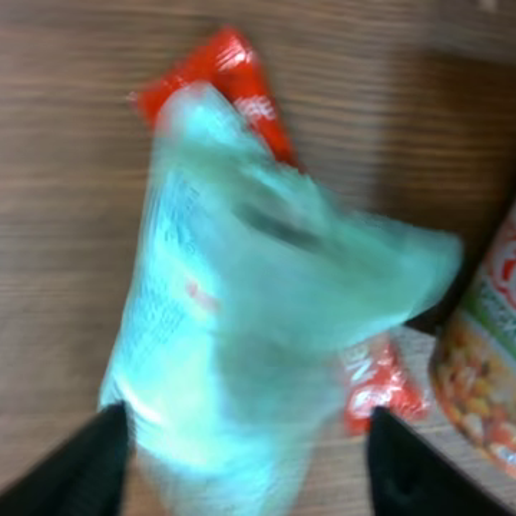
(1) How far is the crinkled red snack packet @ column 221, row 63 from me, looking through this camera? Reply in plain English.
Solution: Looks like 12.9 cm.
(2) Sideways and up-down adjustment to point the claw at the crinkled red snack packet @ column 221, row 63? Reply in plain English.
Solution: Move 0.8 cm to the left and 6.6 cm up to align with the crinkled red snack packet @ column 221, row 63.
